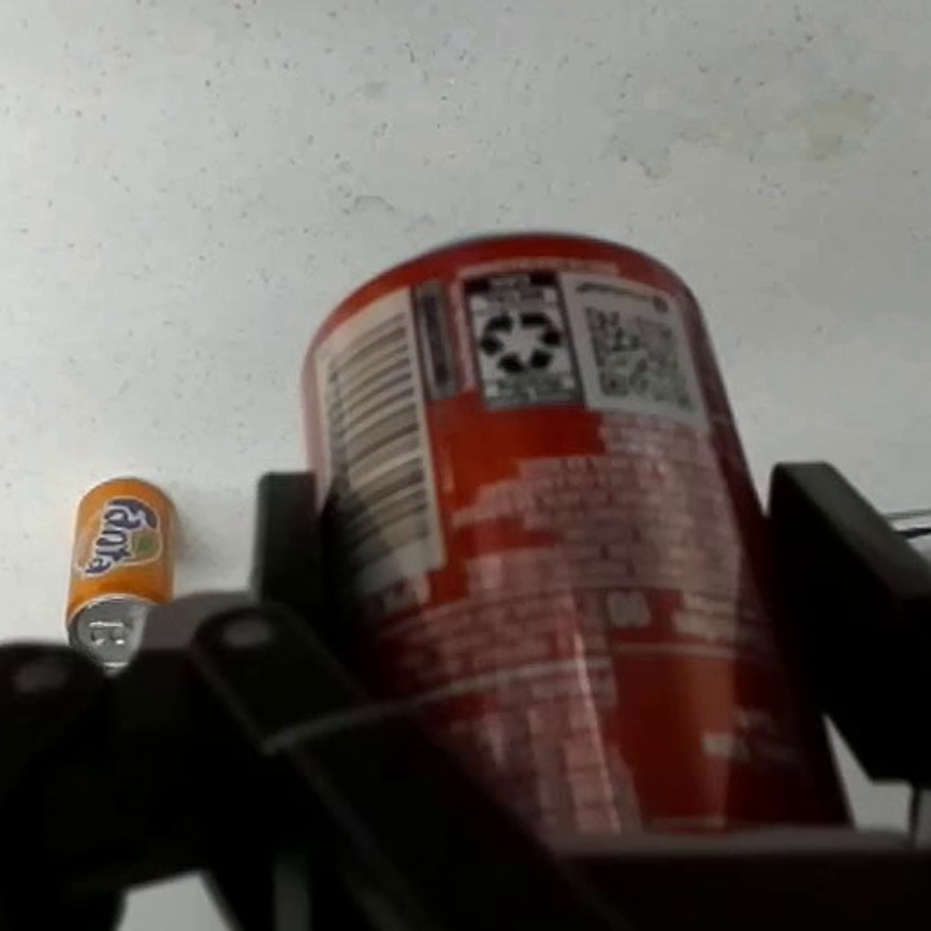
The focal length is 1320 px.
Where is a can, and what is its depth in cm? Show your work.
Position in the image: (118, 570)
Opposite edges: (71, 567), (171, 577)
Size in the image = √((171 - 71)² + (577 - 567)²) = 100 px
Physical size ≈ 5.3 cm
Depth = focal length × physical size / size in the image = 1320 × 5.3 / 100 = 70.0 cm
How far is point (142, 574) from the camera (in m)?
0.70
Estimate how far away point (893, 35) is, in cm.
64.9
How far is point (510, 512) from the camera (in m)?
0.14
